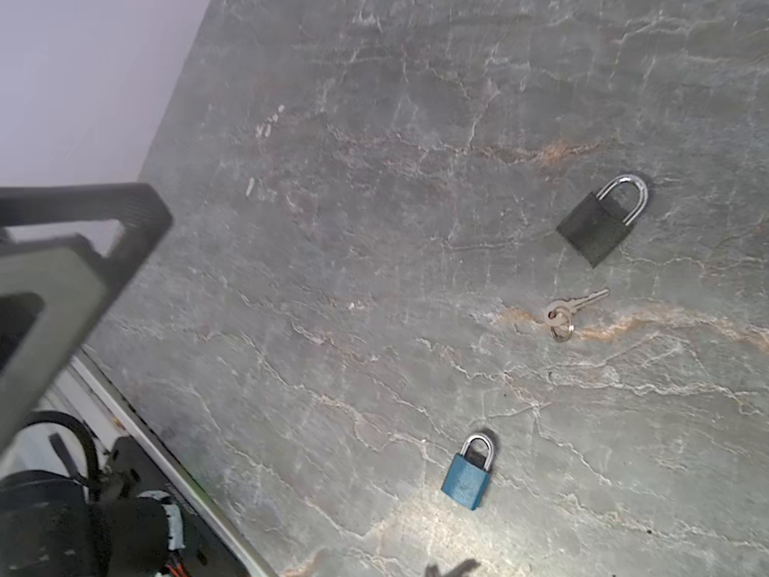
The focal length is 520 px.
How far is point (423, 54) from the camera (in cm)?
39.4
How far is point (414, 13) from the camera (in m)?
0.403
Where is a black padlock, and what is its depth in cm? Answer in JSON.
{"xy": [596, 228], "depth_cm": 30.4}
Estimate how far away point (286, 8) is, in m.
0.474
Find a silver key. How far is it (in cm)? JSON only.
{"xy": [560, 312], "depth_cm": 31.7}
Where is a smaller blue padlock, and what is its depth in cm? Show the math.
Position in the image: (466, 481)
Edge pixels: (457, 500), (486, 435)
Apparent size = sqrt((486 - 457)^2 + (500 - 435)^2) = 71 px
Physical size: about 4.2 cm
Distance from the camera = focal length * physical size / apparent size = 520 * 4.2 / 71 = 30.8 cm
